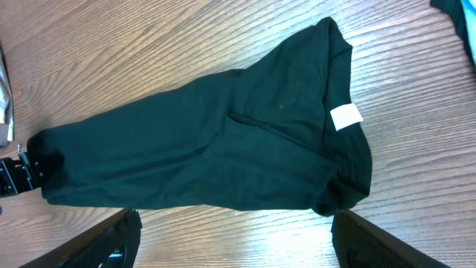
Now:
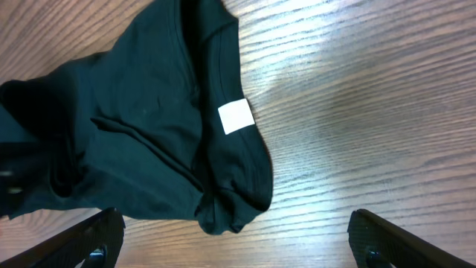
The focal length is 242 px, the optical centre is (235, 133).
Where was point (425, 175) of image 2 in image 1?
[388, 174]
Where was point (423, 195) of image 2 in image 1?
[389, 189]
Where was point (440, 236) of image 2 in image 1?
[404, 222]
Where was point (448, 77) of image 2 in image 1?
[394, 108]
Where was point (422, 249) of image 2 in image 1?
on the gripper
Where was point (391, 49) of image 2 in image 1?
[360, 90]
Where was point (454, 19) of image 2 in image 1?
[393, 76]
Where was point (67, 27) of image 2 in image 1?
[148, 67]
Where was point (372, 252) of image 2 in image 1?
on the gripper
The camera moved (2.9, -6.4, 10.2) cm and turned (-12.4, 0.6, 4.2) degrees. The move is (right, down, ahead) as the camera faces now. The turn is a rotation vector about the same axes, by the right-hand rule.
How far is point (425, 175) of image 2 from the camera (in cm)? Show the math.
In image 1: (388, 174)
Lens distortion: small
With the camera's turn undone = (388, 174) rotated by (12.4, -0.6, -4.2) degrees = (384, 110)
Disparity in y = 110 − 175 = -65 px
Pixels from centre = 110 − 133 = -23 px
Depth = (focal length × move down − pixels from centre × move ahead) / disparity = (242 × (-6.4) − (-23) × 10.2) / (-65) = (-1548.8 − (-234.6)) / (-65) = -1314.2 / (-65) = 20.2 cm
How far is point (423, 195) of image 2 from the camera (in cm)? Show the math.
In image 1: (389, 189)
Lens distortion: small
With the camera's turn undone = (389, 189) rotated by (12.4, -0.6, -4.2) degrees = (384, 125)
Disparity in y = 125 − 195 = -70 px
Pixels from centre = 125 − 133 = -8 px
Depth = (focal length × move down − pixels from centre × move ahead) / disparity = (242 × (-6.4) − (-8) × 10.2) / (-70) = (-1548.8 − (-81.6)) / (-70) = -1467.2 / (-70) = 21.0 cm
